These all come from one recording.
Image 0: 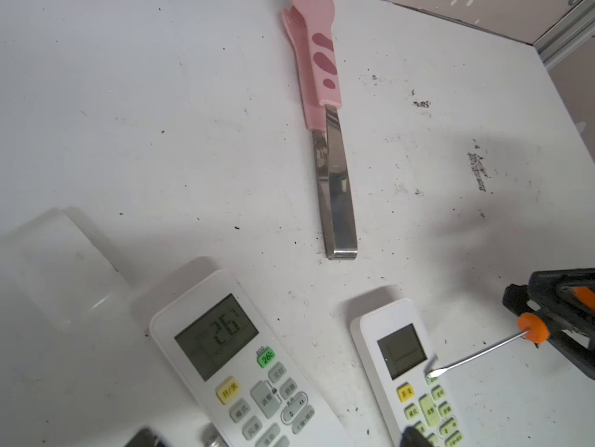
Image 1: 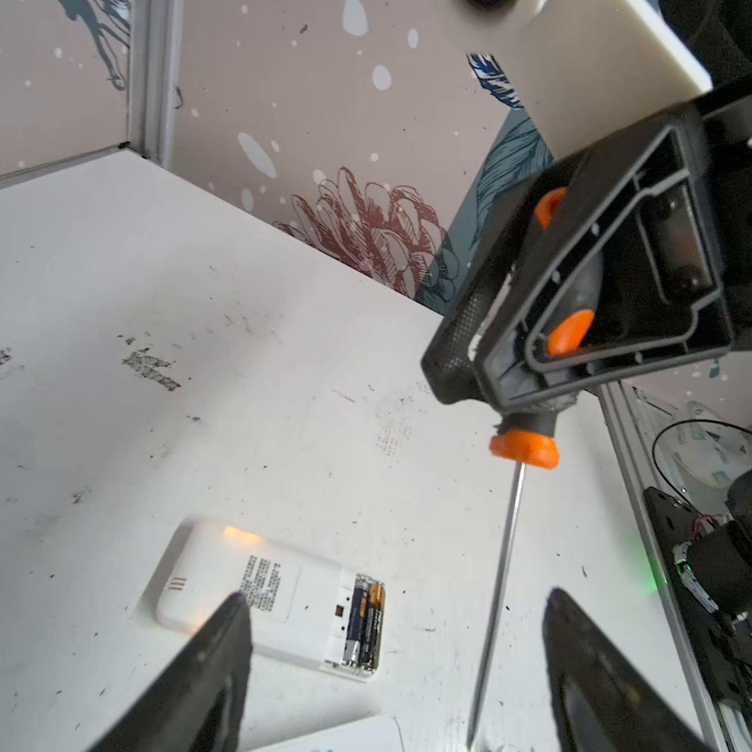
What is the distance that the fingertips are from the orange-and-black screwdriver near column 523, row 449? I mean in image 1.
2.0 inches.
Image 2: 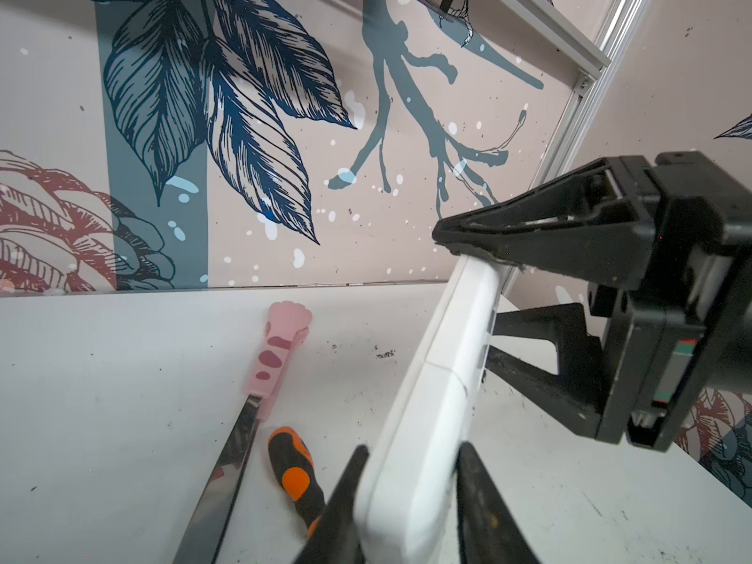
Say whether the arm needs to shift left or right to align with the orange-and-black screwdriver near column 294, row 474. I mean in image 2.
Left.
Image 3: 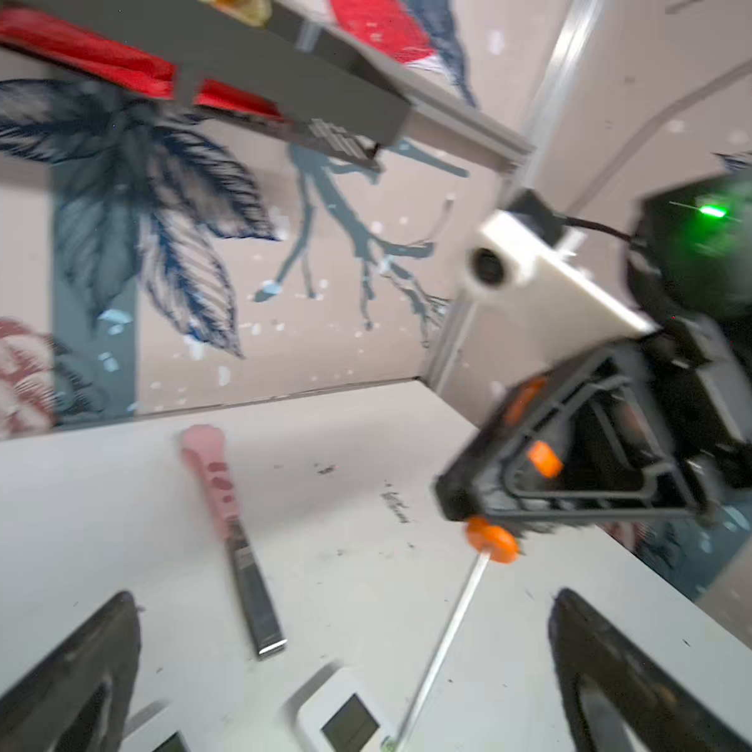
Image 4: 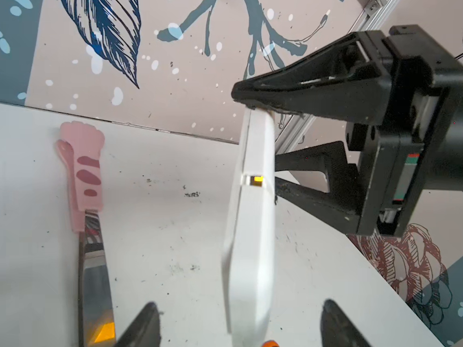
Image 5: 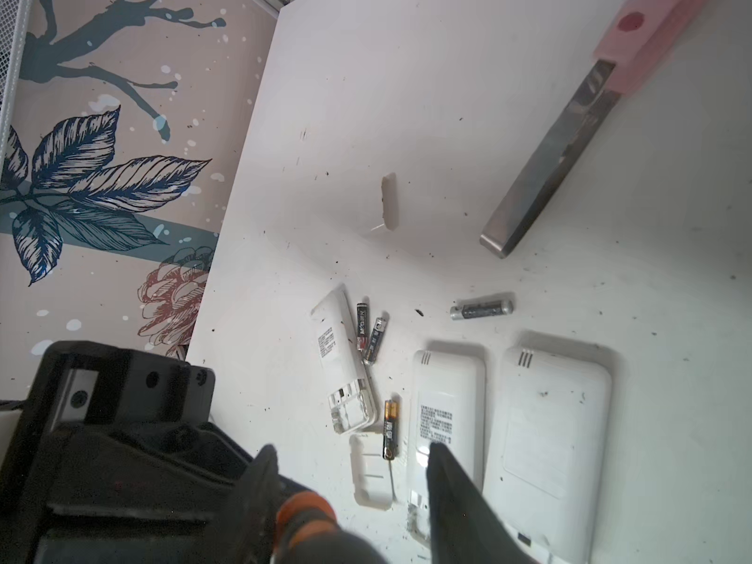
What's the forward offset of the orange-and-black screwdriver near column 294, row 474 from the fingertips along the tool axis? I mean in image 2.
3.1 inches.
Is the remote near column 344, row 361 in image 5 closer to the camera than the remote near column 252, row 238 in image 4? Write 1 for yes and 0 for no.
0
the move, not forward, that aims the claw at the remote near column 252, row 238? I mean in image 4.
Right 0.2 inches and up 0.9 inches.
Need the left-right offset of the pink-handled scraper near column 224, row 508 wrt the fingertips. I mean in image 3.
Left 4.1 inches.
